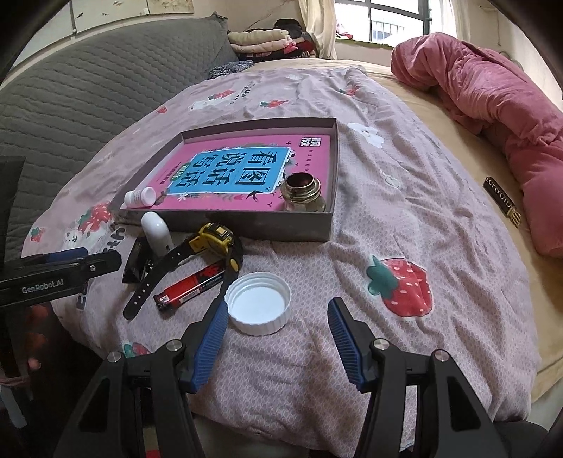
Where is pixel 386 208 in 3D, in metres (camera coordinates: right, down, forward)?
(0.115, -0.042, 0.211)

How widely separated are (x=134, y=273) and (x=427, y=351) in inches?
11.00

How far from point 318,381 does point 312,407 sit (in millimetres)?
20

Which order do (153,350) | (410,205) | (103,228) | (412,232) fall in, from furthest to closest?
(103,228), (410,205), (412,232), (153,350)

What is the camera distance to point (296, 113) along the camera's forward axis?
1.343 feet

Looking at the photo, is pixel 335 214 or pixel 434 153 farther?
pixel 434 153

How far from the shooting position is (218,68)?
3.474 feet

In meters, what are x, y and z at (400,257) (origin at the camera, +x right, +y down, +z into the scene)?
(0.106, 0.009, 0.168)

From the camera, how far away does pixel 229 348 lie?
0.146 m

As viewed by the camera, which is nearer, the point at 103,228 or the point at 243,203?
the point at 243,203

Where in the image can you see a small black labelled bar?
(501,204)

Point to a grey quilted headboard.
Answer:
(88, 88)

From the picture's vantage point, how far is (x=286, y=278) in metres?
0.183

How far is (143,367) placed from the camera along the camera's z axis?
2.46 inches

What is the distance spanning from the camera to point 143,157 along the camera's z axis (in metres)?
0.382

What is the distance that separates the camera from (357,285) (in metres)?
0.162

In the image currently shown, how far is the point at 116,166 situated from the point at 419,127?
28.14 inches

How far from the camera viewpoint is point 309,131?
1.048ft

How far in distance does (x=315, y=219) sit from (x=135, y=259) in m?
0.190

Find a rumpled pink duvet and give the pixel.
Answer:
(493, 99)

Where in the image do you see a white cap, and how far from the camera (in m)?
(259, 303), 0.164 m
